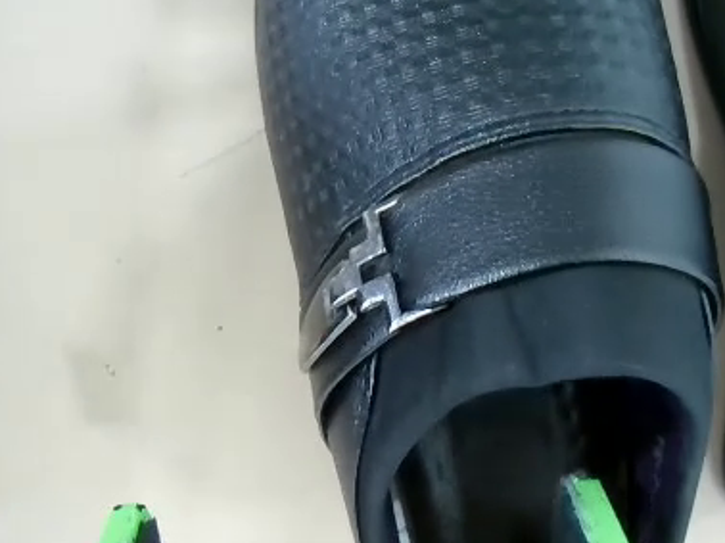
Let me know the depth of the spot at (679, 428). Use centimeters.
About 11.2 centimeters.

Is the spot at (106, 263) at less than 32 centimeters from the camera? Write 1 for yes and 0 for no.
1

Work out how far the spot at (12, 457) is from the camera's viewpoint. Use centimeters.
About 20.6 centimeters.

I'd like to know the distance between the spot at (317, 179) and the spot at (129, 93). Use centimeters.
About 7.7 centimeters.

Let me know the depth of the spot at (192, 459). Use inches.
About 8.2 inches.

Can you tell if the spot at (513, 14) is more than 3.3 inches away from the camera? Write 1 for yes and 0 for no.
1

